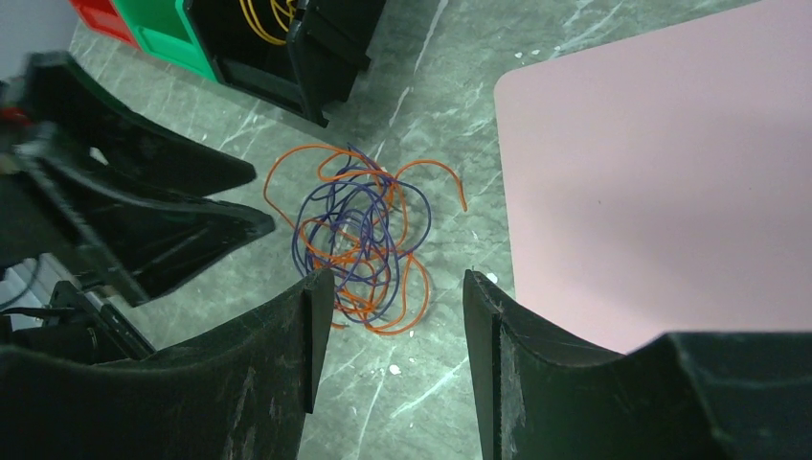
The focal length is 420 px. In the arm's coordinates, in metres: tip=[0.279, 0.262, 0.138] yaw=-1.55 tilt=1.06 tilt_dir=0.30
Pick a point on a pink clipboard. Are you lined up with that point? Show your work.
Pink clipboard: at (655, 125)
Spot straight below the gripper: (495, 280)
Offset right in the picture ≈ 0.094 m
Offset up in the picture ≈ 0.085 m
Picture right, in the arm's axes = (cos(yaw), sin(yaw)) = (cos(-1.55), sin(-1.55)) = (0.021, -1.000)
Picture up, in the arm's axes = (-sin(yaw), cos(yaw)) = (1.000, 0.021)
Move = offset right × picture right + offset up × picture up = 0.094 × (0.021, -1.000) + 0.085 × (1.000, 0.021) = (0.087, -0.092) m
Goal = tip + move = (0.279, 0.262) + (0.087, -0.092) = (0.366, 0.170) m
Distance to move = √(0.087² + (-0.092)²) = 0.127 m
Lined up (within 0.02 m)? 0.127 ≥ 0.02, so no
